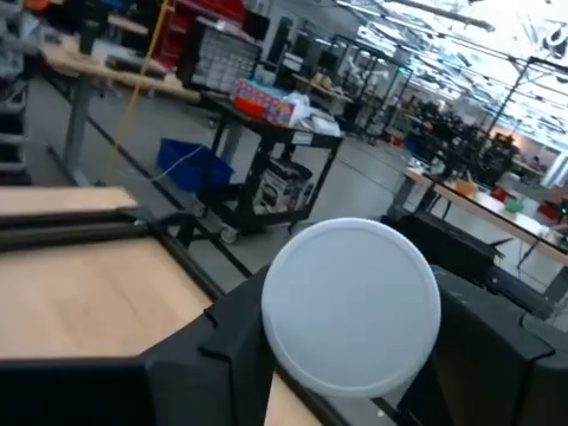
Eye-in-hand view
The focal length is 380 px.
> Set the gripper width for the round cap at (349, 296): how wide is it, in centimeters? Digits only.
3.7
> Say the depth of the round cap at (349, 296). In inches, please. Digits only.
3.2
